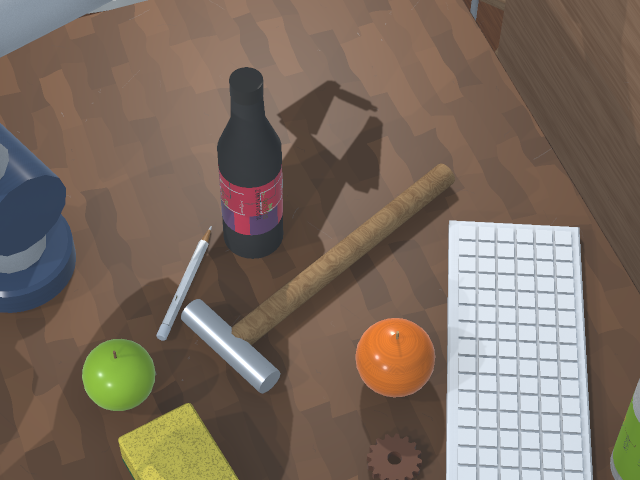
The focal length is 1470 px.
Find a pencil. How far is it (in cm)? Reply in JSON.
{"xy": [183, 287], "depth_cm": 142.2}
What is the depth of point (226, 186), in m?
1.374
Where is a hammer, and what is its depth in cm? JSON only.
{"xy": [306, 284], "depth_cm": 140.7}
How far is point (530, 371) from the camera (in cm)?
136.2
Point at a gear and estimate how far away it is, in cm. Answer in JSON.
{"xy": [398, 450], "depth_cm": 132.2}
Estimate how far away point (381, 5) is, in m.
1.659
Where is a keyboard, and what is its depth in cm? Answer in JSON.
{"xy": [516, 354], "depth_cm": 137.6}
